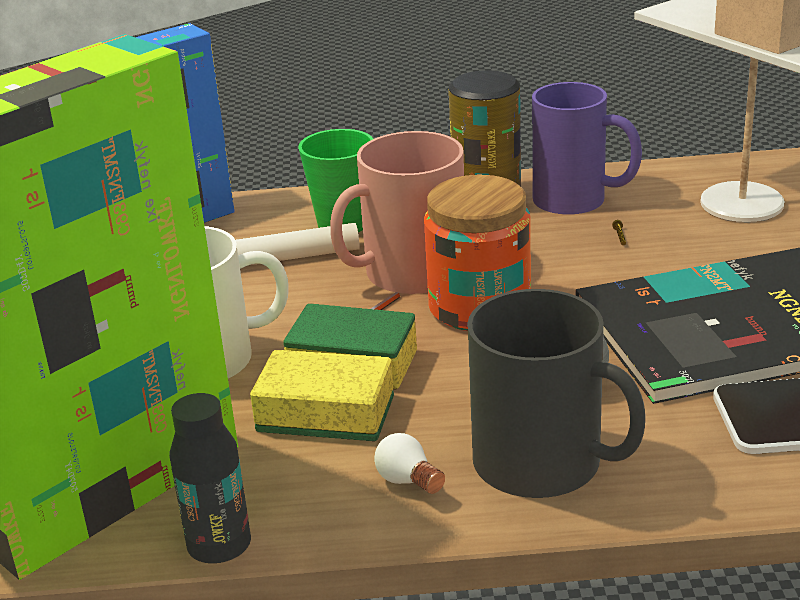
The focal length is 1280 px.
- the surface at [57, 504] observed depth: 817mm
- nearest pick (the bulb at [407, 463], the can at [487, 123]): The bulb
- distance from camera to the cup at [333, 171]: 1154mm
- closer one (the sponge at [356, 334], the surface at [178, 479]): The surface at [178, 479]
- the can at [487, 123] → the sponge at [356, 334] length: 287mm
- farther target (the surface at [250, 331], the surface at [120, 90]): The surface at [250, 331]
